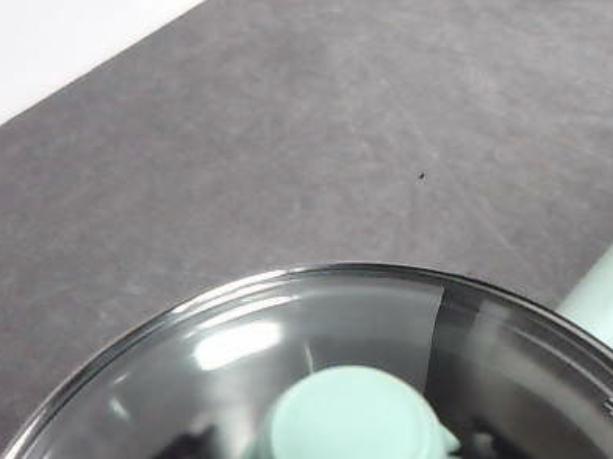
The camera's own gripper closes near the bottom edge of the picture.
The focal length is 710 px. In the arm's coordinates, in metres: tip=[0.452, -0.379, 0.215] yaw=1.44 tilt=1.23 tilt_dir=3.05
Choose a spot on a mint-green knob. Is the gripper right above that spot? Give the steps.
Mint-green knob: pixel (351, 458)
Where the gripper would land: (344, 442)
Offset right in the image ≈ 0.001 m
Offset up in the image ≈ -0.010 m
Image right, in the arm's axes = (cos(yaw), sin(yaw)) = (cos(1.44), sin(1.44)) = (0.130, 0.991)
Image up, in the arm's axes = (-sin(yaw), cos(yaw)) = (-0.991, 0.130)
Move = offset right * image right + offset up * image up = 0.001 * (0.130, 0.991) + (-0.010) * (-0.991, 0.130) = (0.010, 0.000) m
New position = tip + move = (0.452, -0.379) + (0.010, 0.000) = (0.462, -0.379) m
Length of the move = sqrt(0.010^2 + 0.000^2) = 0.010 m
Lined up (within 0.02 m)? 0.010 < 0.02, so yes
